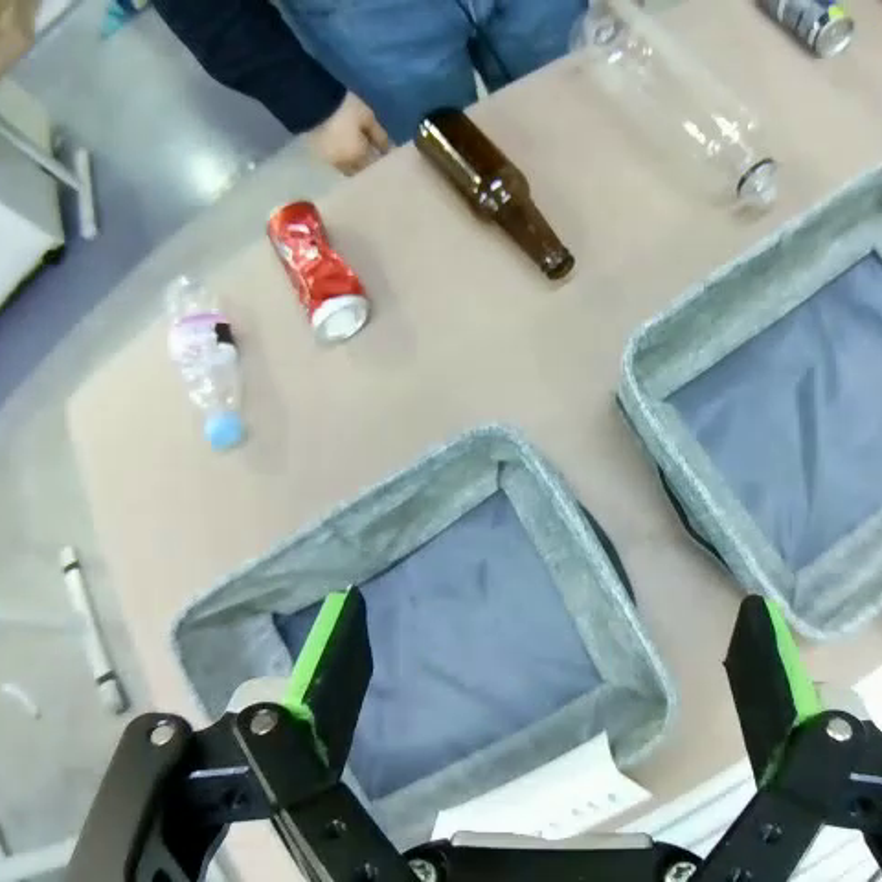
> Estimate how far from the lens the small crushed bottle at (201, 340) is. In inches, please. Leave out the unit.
19.6
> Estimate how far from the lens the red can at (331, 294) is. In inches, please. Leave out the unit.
19.1
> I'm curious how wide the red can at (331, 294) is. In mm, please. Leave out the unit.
42
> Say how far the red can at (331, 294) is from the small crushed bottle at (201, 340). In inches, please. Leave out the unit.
4.6
